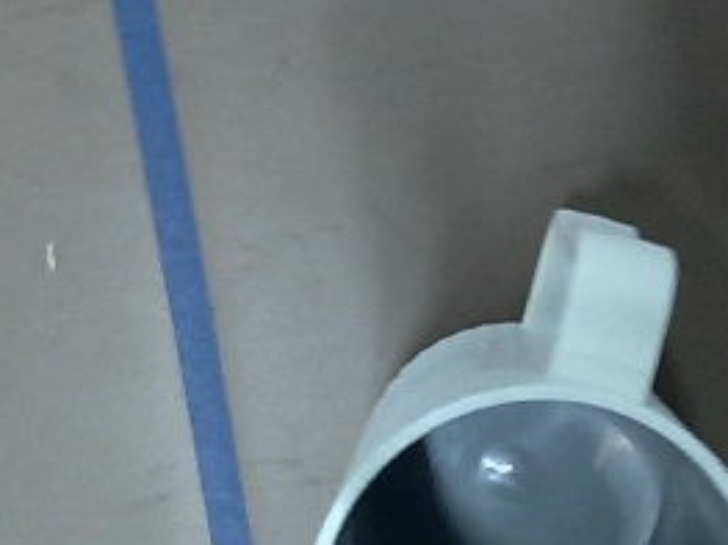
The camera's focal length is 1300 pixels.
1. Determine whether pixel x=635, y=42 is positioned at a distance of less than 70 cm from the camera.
yep
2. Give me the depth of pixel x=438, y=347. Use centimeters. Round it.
Looks like 30 cm.
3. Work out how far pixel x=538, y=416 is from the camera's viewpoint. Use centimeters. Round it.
Somewhere near 31 cm.
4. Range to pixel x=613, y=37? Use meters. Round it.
Approximately 0.29 m.
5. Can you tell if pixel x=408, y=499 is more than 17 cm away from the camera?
yep
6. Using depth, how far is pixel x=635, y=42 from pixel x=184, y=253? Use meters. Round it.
They're about 0.12 m apart.
